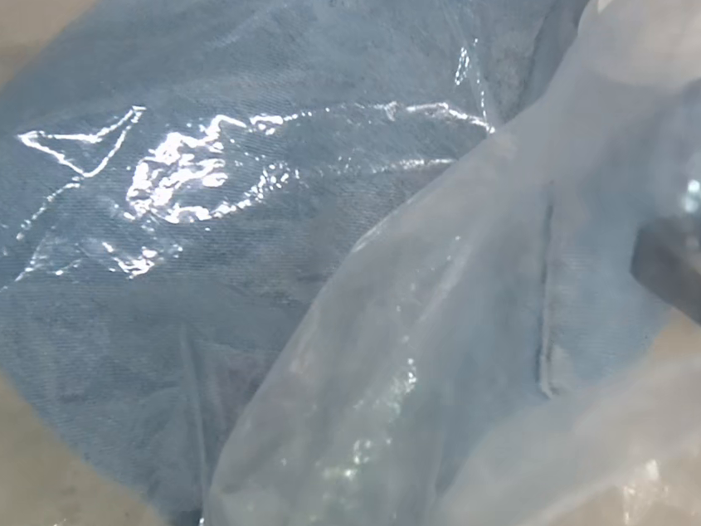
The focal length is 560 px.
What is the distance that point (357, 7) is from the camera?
24.2 centimetres

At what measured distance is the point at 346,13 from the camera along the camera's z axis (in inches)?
9.55

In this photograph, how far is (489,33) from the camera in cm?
23.1

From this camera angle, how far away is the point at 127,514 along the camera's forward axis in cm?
24.5

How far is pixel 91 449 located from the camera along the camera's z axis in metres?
0.254

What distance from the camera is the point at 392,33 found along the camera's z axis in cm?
23.8

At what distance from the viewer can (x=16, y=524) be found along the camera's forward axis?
253 mm
